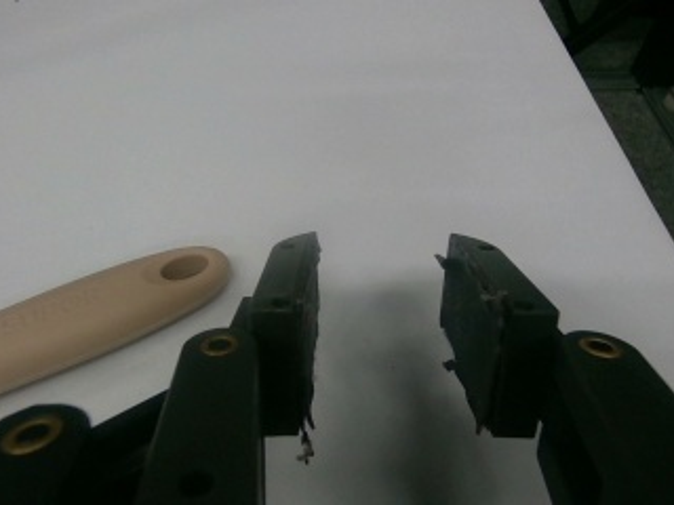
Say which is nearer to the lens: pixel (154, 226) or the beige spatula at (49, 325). Closer: the beige spatula at (49, 325)
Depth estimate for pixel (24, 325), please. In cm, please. Close to 11.2 cm.
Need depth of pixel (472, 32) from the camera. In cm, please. 21.0 cm.
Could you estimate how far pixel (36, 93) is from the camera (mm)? It's 198 mm away.
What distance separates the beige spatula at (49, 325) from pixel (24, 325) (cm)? Somewhere around 0.6 cm.
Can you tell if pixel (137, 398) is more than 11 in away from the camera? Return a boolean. False
